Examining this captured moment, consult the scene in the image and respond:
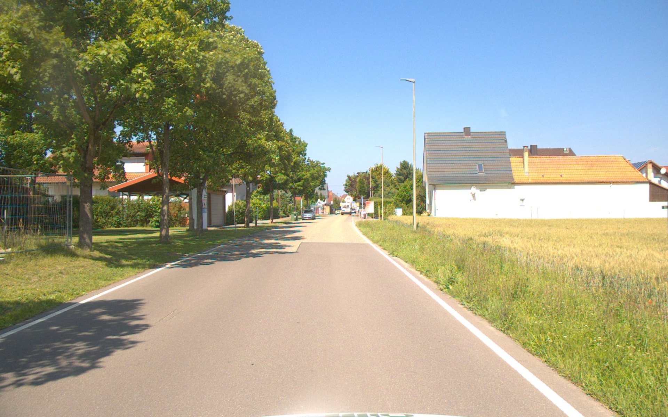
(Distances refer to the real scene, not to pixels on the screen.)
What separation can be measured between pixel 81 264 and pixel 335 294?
24.2 feet

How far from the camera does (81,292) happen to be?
423 inches

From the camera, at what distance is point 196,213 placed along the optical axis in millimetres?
36139

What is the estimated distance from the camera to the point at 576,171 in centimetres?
6319

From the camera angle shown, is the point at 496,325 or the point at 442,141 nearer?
the point at 496,325

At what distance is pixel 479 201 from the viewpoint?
2469 inches

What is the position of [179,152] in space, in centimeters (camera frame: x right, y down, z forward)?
(-833, -264, 2920)

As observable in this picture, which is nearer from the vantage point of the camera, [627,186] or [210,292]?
[210,292]

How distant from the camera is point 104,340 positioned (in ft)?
22.0

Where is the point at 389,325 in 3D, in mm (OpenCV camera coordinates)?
(657, 1498, 7344)

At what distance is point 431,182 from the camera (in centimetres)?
6272

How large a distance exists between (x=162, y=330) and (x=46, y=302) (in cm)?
355

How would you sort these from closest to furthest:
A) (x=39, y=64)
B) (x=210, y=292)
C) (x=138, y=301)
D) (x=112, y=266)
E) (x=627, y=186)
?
(x=138, y=301)
(x=210, y=292)
(x=39, y=64)
(x=112, y=266)
(x=627, y=186)

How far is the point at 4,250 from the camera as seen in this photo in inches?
533

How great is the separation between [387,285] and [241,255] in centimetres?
827

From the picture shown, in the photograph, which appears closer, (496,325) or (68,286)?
(496,325)

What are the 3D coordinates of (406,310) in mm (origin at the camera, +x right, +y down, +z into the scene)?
(1012, 1514, 8423)

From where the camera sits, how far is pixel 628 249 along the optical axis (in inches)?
537

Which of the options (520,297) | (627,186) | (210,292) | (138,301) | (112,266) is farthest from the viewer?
(627,186)

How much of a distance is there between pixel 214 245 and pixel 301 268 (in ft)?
35.6

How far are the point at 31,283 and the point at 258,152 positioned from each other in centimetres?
1990

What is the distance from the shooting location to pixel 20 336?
7066 millimetres

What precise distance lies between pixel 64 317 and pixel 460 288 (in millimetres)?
6374
